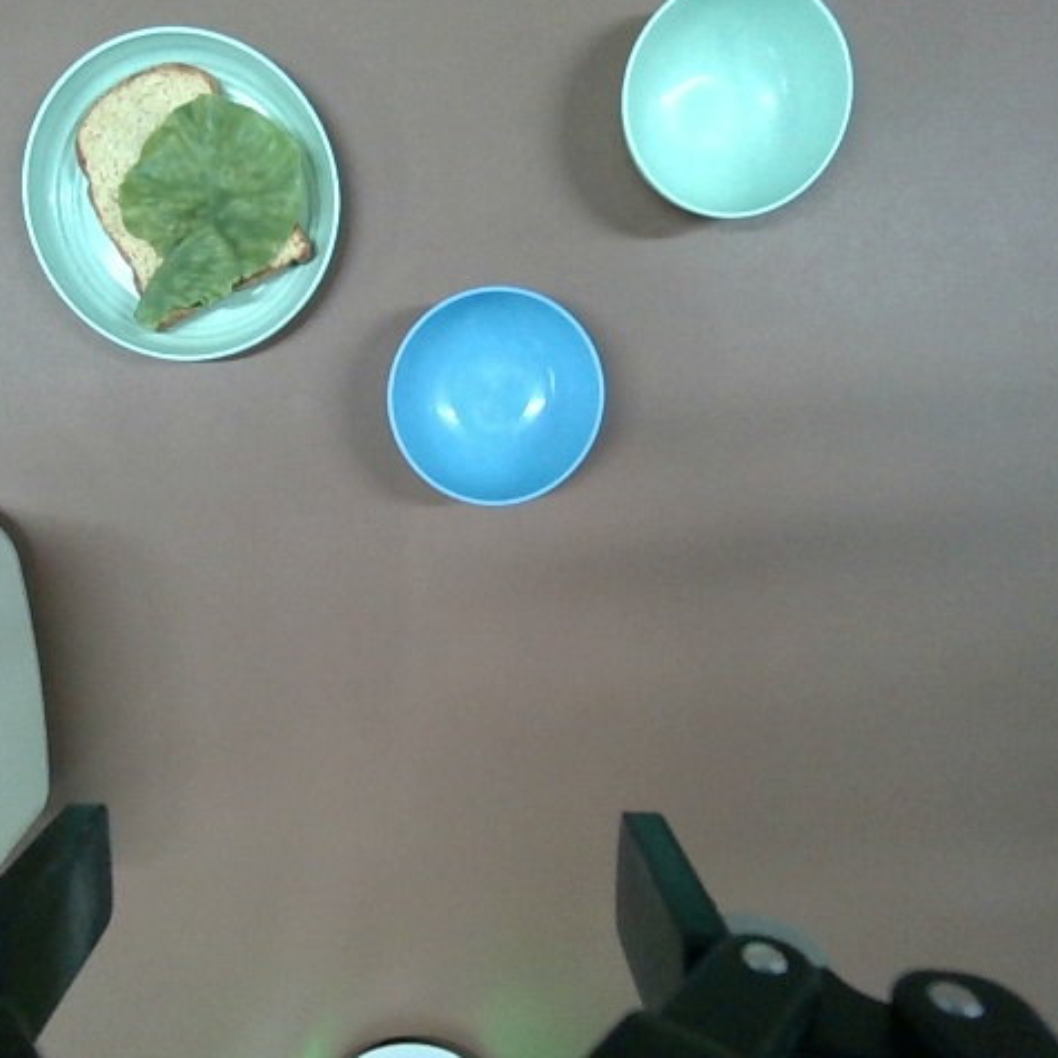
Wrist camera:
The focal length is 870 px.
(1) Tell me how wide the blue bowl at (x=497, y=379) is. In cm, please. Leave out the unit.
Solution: 13.5
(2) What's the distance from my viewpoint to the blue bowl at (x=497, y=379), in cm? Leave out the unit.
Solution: 57.8
